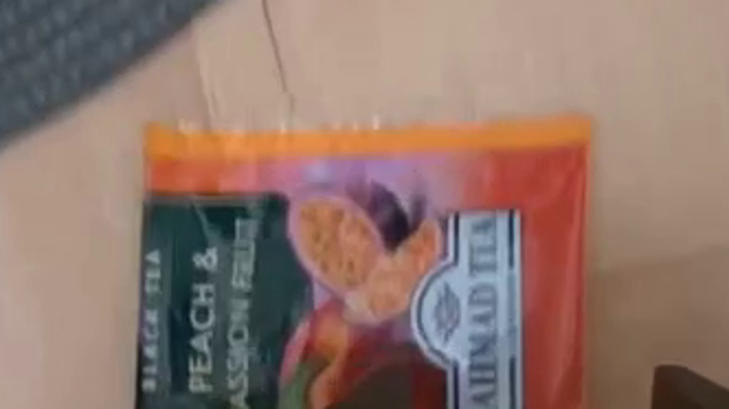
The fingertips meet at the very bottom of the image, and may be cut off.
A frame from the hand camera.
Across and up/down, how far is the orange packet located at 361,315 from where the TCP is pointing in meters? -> Left: 0.029 m / up: 0.007 m
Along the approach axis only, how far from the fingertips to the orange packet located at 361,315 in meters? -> 0.014 m
